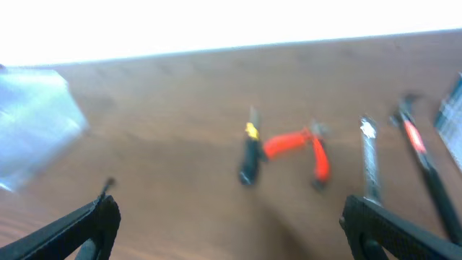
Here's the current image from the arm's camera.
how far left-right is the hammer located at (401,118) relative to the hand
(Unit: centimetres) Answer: 24.3 cm to the right
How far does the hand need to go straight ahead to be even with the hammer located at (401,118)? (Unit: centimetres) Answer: 23.6 cm
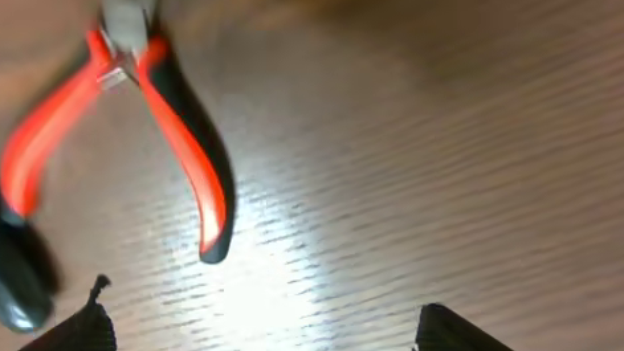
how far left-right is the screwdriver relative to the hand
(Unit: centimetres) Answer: 9.7 cm to the left
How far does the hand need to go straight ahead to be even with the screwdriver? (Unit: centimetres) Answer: 6.0 cm
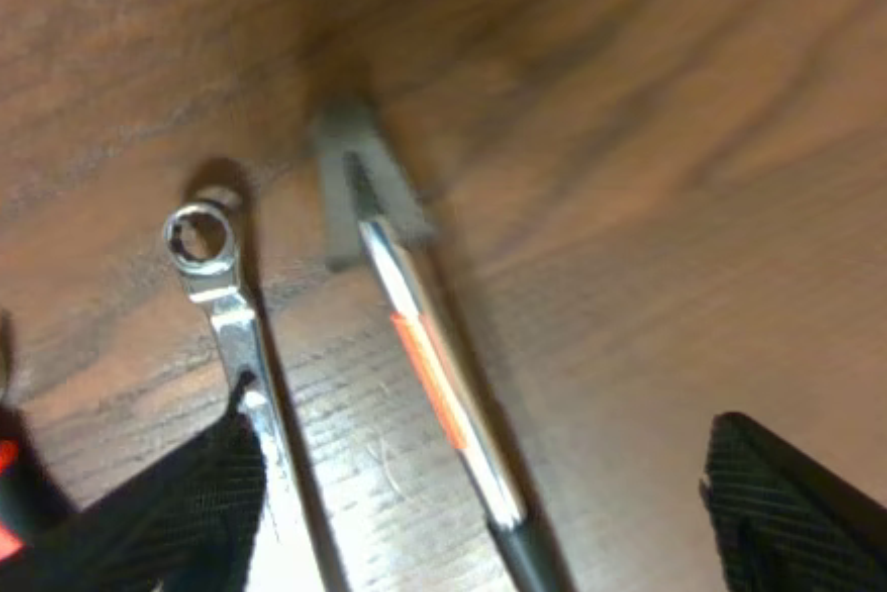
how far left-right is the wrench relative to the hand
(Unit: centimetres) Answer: 4.9 cm to the left
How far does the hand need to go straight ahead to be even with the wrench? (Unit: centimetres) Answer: 4.6 cm
